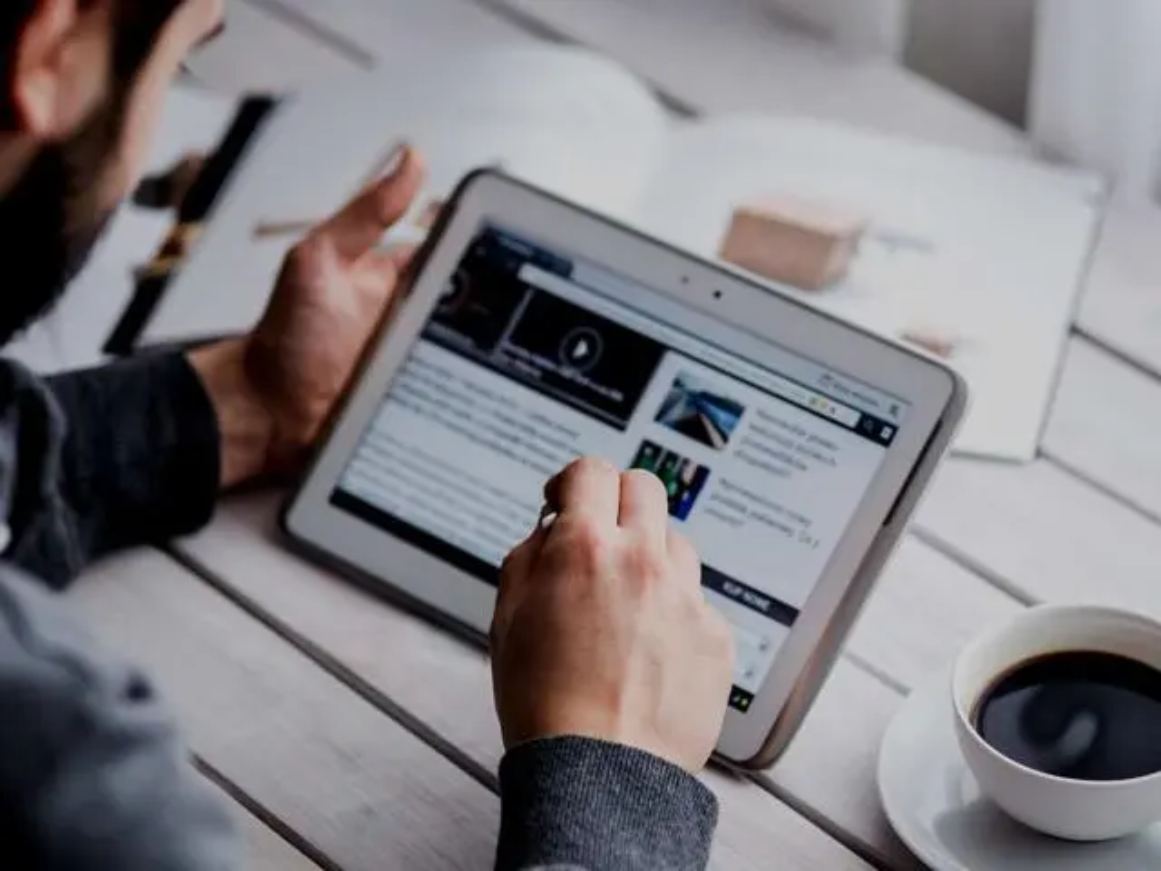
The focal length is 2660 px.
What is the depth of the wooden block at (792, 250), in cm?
124.1
